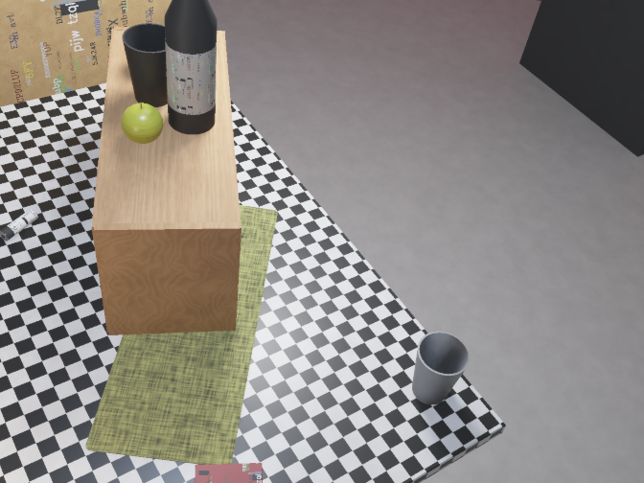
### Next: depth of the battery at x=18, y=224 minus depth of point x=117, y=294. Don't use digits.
nineteen centimetres

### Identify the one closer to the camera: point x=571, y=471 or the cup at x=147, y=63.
the cup at x=147, y=63

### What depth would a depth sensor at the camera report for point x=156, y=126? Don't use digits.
one hundred sixteen centimetres

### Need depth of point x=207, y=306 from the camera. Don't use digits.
one hundred twenty centimetres

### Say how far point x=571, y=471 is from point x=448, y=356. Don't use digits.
ninety-eight centimetres

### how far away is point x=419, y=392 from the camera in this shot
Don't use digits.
one hundred nineteen centimetres

